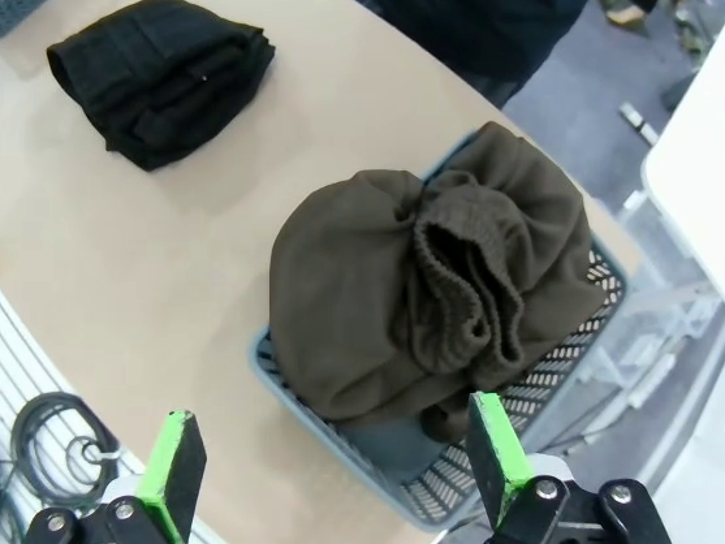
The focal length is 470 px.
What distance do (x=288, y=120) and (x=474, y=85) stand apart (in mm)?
395

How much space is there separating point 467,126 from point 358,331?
32.4cm

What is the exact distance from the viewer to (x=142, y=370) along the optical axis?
0.456 m

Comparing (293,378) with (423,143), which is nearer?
(293,378)

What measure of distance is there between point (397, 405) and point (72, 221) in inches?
16.38

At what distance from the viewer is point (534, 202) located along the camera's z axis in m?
0.390

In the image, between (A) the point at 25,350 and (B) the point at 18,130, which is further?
(A) the point at 25,350

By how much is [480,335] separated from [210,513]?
0.332 meters

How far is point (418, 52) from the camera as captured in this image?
0.582 m

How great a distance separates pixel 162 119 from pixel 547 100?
1.605 meters

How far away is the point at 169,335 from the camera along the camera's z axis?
46.8 cm

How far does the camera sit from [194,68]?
0.439 metres

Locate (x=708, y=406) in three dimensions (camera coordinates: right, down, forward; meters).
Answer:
(1.344, 0.506, 1.433)

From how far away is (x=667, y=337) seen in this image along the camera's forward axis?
1.429 metres

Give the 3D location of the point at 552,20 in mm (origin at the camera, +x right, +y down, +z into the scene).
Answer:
(276, -367, 584)

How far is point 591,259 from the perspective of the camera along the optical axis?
428mm

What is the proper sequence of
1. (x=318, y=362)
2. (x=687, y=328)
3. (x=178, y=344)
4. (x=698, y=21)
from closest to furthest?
(x=318, y=362)
(x=178, y=344)
(x=687, y=328)
(x=698, y=21)

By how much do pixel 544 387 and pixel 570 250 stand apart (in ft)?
0.412

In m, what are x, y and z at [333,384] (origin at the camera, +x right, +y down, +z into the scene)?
(-0.023, 0.091, 0.377)

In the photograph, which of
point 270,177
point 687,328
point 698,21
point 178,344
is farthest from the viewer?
point 698,21

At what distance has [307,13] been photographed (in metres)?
0.576

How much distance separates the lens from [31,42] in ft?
1.713

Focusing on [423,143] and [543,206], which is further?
[423,143]
